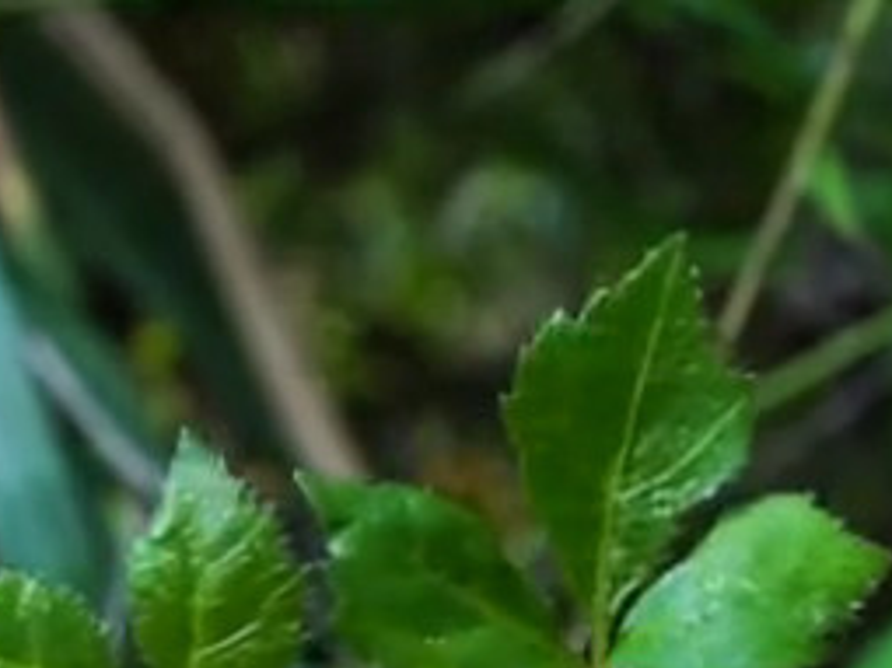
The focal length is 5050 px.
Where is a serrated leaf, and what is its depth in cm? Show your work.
Pixel: (624, 424)
Endpoints: (585, 613), (669, 239)
Size in pixels = √((669 - 585)² + (613 - 239)²) = 383 px
Actual size ≈ 3.1 cm
Depth = focal length × actual size / size in pixels = 5050 × 3.1 / 383 = 40.9 cm
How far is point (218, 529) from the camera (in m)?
0.406
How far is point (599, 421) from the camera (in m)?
0.409
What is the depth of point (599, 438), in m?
0.409
